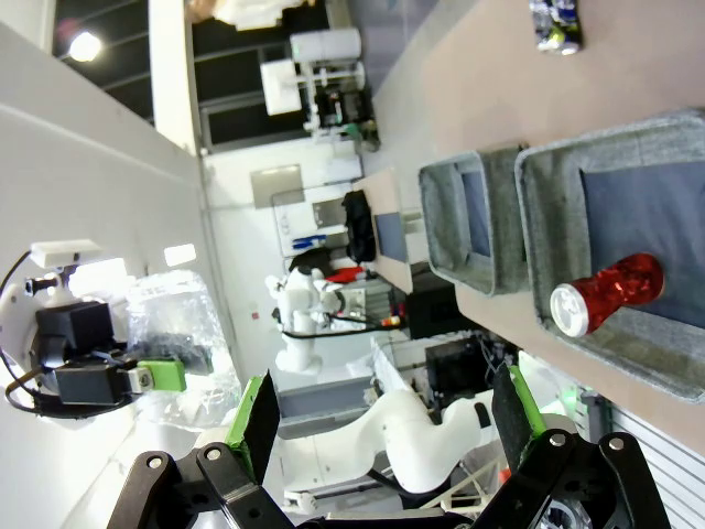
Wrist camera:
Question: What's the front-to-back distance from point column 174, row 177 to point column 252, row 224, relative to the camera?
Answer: about 118.3 cm

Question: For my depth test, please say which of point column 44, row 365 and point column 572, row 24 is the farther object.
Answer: point column 572, row 24

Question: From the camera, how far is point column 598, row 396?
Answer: about 60.8 cm

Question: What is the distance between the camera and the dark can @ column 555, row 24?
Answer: about 34.6 cm

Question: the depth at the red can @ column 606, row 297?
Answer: about 31.3 cm

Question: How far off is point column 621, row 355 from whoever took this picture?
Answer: about 34.7 cm

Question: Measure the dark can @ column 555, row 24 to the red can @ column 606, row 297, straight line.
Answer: about 29.9 cm

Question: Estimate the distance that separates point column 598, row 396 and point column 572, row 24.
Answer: about 60.0 cm

